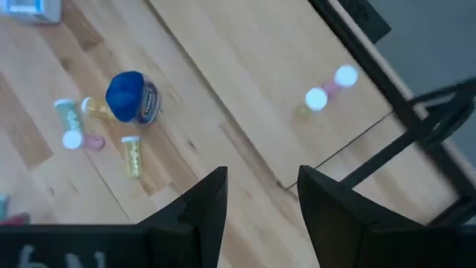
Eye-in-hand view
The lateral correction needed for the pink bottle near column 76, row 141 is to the left.
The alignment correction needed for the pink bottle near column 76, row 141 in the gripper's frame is 235 millimetres to the left and 67 millimetres down.
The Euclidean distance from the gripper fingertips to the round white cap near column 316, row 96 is 209 millimetres.
